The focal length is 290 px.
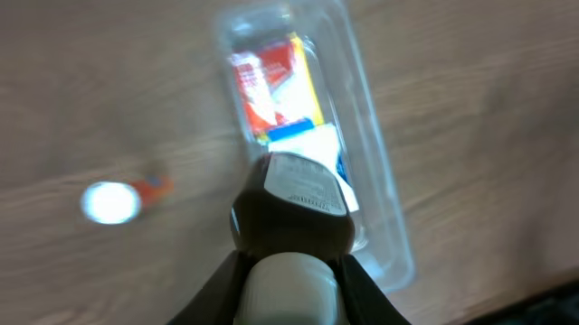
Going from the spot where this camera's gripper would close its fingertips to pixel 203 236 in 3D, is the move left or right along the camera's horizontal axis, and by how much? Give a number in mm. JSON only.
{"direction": "left", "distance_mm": 114}

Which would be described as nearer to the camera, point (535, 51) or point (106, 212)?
point (106, 212)

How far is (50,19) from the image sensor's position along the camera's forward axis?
34.9cm

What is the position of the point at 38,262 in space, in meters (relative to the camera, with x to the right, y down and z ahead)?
(-0.311, 0.122, 0.358)

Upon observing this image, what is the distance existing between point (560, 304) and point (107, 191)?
632 mm

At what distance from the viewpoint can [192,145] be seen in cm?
37.8

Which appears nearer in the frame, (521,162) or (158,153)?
(158,153)

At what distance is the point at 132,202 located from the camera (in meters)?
0.242

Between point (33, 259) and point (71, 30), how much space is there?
0.935ft

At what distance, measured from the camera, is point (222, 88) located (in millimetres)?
380

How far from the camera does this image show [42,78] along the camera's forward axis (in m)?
0.351

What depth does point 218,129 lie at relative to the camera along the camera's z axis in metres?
0.382

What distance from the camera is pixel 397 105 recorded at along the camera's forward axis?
41.4cm

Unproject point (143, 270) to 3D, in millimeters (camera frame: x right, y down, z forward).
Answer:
(-190, 138, 376)

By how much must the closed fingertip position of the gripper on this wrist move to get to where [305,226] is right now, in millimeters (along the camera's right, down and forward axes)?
(6, -13, 0)

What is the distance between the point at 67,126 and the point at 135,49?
0.127m

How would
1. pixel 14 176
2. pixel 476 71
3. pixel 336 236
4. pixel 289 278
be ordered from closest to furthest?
pixel 289 278, pixel 336 236, pixel 14 176, pixel 476 71

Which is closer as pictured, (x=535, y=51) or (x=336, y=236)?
(x=336, y=236)

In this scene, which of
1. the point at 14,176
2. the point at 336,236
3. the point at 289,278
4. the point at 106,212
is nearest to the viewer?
the point at 289,278

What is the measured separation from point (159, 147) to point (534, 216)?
56.0 centimetres

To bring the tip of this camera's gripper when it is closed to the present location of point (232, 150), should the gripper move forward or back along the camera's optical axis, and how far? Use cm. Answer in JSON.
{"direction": "forward", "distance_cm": 29.0}

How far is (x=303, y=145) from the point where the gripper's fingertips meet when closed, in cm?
26.4

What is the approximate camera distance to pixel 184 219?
381 millimetres

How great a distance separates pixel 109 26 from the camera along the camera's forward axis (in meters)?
0.358

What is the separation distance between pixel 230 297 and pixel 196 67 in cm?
35.6

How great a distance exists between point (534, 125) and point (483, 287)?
26.0cm

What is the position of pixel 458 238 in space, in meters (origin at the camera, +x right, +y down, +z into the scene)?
(0.250, 0.113, 0.435)
